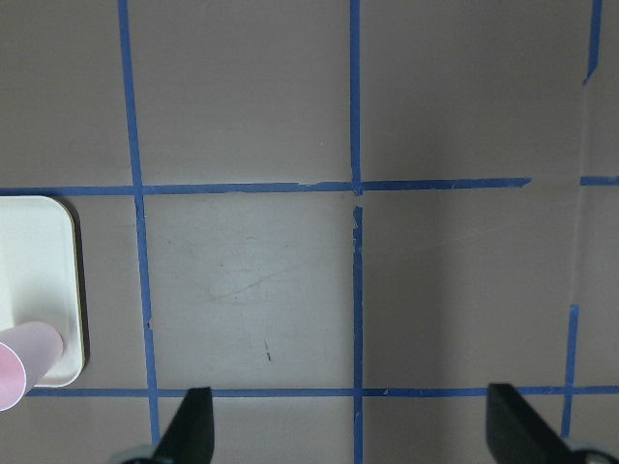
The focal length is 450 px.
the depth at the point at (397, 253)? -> 0.49 m
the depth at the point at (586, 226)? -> 0.48 m
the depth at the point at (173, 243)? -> 0.50 m
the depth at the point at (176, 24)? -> 0.46 m
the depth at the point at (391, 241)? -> 0.49 m
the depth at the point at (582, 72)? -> 0.46 m
